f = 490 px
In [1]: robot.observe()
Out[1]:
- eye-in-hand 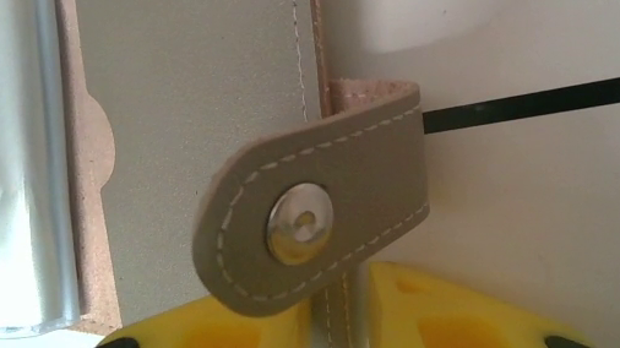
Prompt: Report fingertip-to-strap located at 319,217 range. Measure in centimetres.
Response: 4.0

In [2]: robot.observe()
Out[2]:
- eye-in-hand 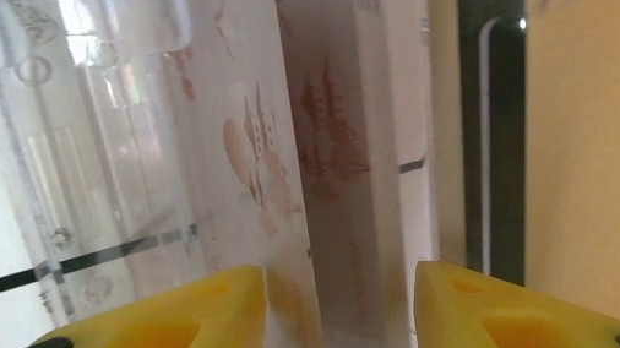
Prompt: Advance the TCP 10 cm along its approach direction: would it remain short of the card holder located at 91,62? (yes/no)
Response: No.

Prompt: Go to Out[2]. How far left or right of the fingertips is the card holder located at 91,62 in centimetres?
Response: left by 6.2

